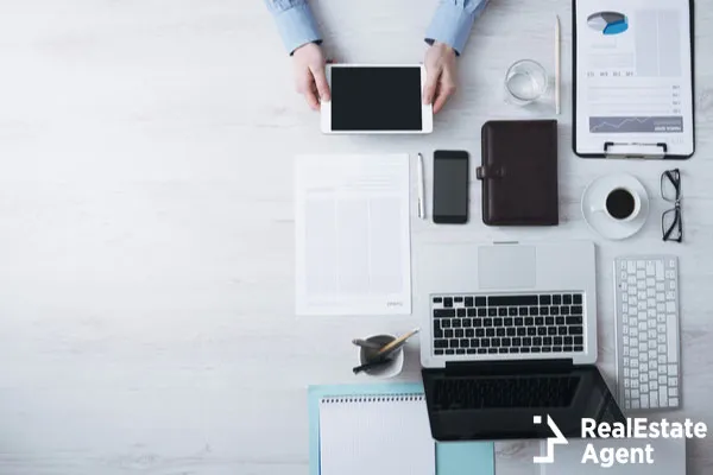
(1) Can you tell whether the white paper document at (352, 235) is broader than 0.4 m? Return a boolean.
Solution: false
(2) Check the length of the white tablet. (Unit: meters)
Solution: It's about 0.20 m long.
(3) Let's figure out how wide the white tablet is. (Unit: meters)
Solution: Somewhere near 0.12 m.
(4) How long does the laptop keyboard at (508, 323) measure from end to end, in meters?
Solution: That's around 0.27 m.
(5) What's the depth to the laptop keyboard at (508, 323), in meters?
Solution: Looks like 1.49 m.
